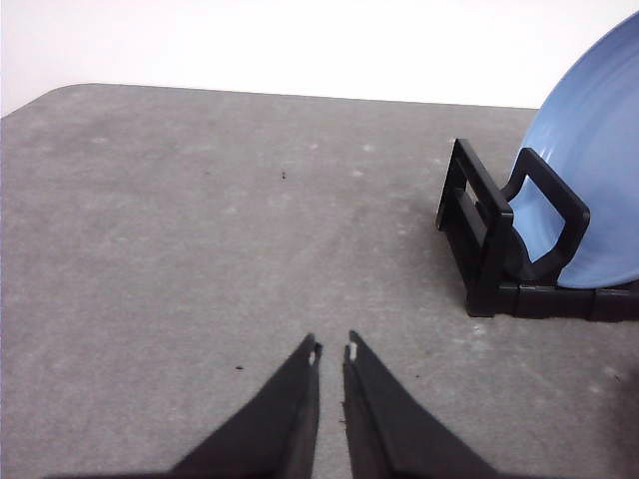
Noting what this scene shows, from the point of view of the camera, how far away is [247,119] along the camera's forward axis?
1.970 ft

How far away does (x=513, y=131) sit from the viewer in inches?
24.38

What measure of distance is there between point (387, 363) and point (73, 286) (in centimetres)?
21.3

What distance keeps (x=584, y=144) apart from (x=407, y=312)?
0.659 ft

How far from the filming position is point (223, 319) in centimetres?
28.6

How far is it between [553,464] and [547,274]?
4.70 inches

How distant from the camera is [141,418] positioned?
225 mm

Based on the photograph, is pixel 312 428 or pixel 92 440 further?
pixel 92 440

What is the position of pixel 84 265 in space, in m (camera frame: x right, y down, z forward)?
(-0.176, 0.019, 0.323)

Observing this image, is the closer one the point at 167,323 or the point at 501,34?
the point at 167,323

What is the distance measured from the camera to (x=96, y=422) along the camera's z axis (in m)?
0.222

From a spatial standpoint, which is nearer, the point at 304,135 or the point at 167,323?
the point at 167,323

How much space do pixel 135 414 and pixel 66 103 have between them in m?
0.536

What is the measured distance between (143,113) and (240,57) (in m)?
0.170

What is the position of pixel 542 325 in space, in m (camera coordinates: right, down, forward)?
(0.138, 0.057, 0.300)

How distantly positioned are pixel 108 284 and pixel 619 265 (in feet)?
1.076

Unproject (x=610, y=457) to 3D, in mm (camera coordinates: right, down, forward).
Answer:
(136, 107, 222)

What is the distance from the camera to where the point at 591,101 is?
357mm

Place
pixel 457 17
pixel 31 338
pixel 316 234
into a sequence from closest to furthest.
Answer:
pixel 31 338 → pixel 316 234 → pixel 457 17

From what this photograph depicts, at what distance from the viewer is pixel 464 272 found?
1.097ft

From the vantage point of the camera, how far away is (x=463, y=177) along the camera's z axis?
0.359 m

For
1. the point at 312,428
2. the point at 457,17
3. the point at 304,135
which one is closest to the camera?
the point at 312,428

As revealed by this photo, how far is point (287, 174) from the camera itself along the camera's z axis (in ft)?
1.533
